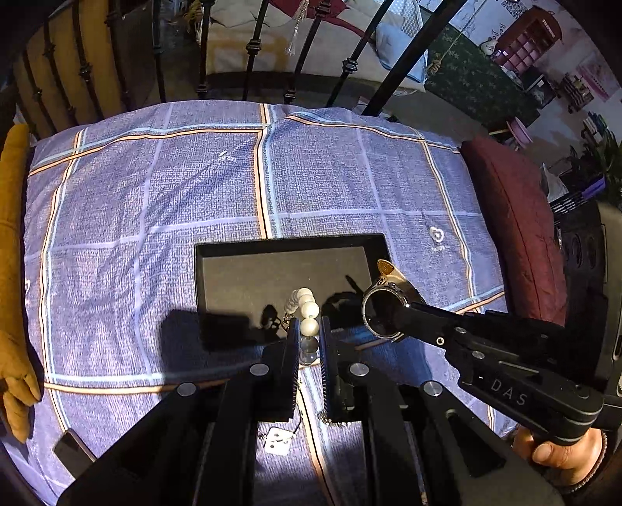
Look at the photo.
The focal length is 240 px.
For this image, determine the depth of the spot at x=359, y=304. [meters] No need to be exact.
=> Depth: 0.27 m.
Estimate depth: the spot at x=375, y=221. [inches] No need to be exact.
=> Looks like 12 in.
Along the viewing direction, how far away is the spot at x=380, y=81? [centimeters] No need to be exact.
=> I'd say 84 cm.
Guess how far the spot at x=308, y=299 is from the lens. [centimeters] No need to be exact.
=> About 14 cm.
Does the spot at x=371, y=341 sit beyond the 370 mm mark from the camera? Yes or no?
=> No.
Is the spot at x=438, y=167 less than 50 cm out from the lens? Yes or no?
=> Yes.
